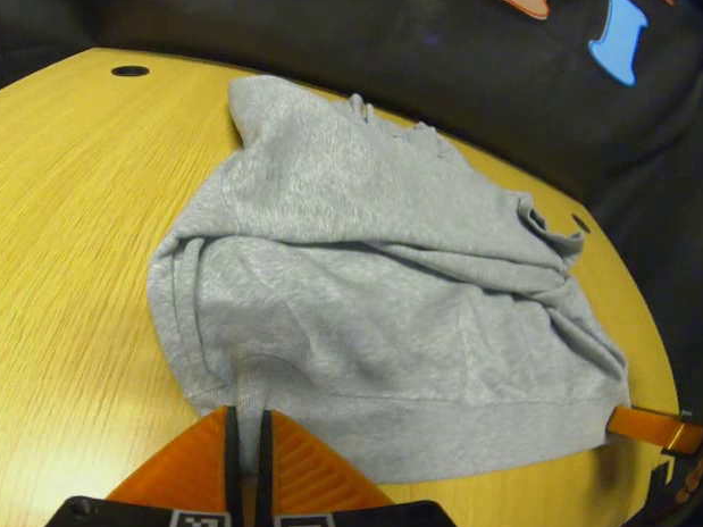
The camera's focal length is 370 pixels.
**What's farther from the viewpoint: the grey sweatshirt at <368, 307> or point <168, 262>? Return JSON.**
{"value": "grey sweatshirt at <368, 307>"}

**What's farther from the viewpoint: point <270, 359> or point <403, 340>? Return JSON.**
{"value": "point <403, 340>"}

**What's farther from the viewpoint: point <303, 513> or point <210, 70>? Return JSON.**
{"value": "point <210, 70>"}

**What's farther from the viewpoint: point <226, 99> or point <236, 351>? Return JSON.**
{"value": "point <226, 99>"}

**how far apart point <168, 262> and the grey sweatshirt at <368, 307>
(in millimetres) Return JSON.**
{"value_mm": 110}

